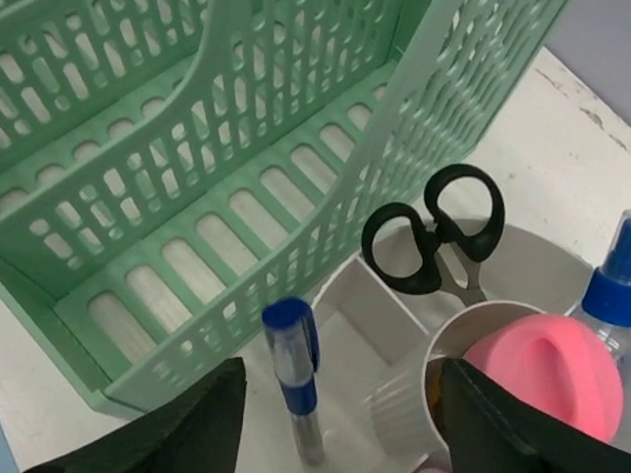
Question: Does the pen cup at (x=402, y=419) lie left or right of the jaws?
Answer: Right

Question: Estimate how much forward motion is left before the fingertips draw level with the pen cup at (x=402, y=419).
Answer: 1.7 centimetres

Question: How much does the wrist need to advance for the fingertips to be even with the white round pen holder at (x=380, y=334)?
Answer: 6.7 centimetres

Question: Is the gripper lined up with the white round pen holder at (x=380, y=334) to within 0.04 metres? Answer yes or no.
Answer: No

